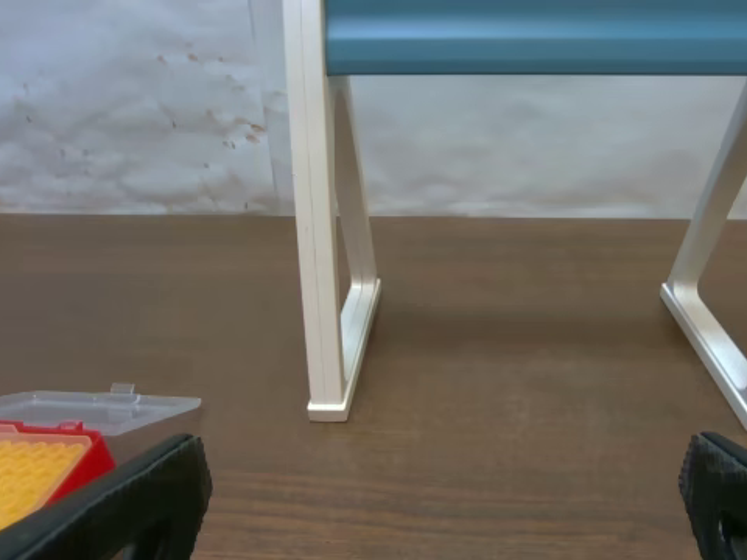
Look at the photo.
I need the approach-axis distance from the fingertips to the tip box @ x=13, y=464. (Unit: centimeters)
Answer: That'd be 8.9 cm.
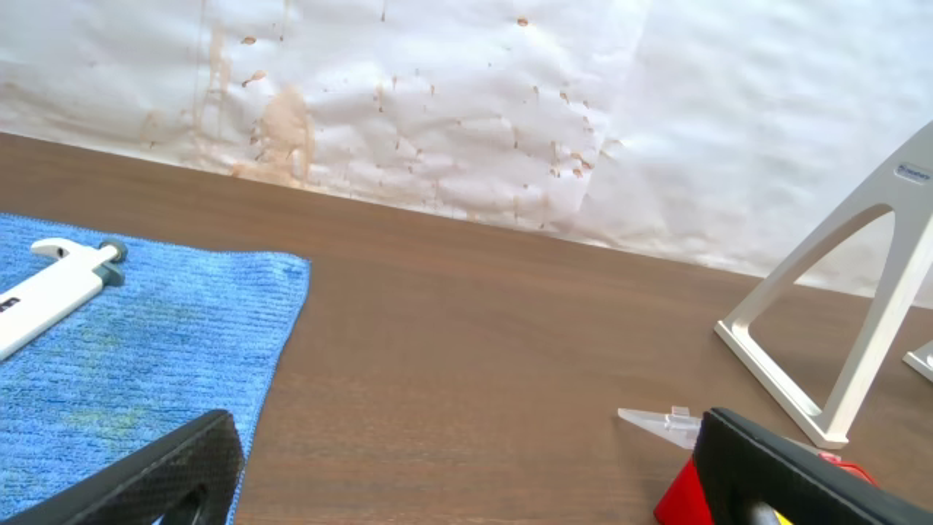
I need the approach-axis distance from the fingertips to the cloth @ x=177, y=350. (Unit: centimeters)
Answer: That'd be 17.4 cm.
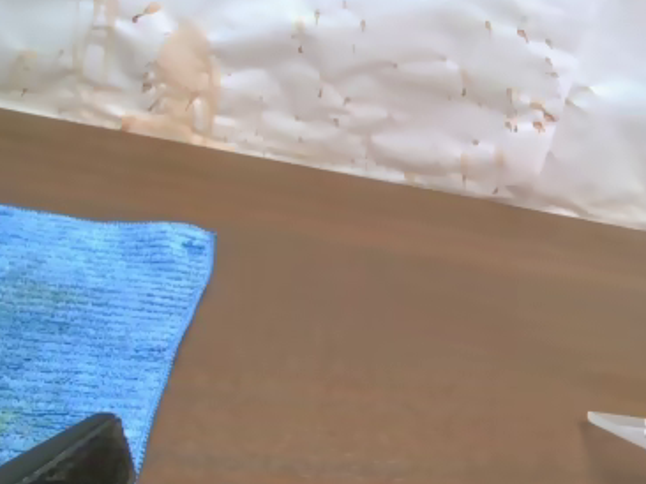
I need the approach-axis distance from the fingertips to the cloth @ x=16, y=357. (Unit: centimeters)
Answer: That'd be 15.7 cm.
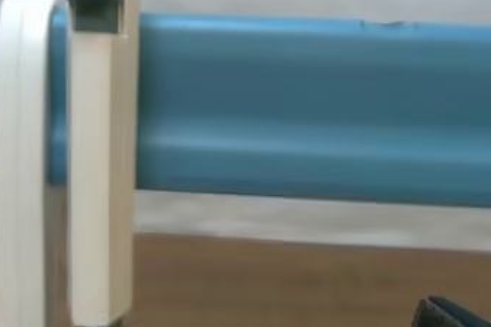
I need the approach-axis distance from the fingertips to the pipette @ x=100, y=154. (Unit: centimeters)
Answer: That'd be 7.8 cm.
